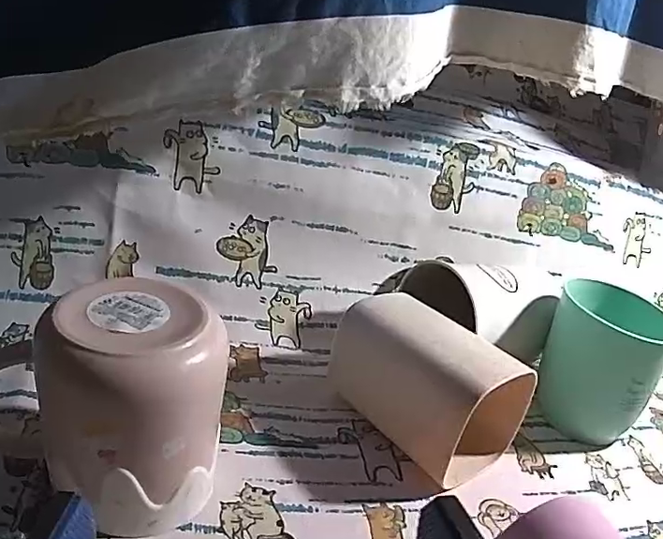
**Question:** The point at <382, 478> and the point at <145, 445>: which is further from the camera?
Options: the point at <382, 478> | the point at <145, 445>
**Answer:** the point at <382, 478>

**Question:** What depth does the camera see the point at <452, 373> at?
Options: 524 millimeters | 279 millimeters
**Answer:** 279 millimeters

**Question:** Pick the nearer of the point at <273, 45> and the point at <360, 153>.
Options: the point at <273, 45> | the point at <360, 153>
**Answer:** the point at <273, 45>

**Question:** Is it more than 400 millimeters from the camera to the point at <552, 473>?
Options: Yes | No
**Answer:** No

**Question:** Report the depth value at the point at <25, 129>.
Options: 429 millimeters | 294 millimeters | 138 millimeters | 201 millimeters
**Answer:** 294 millimeters

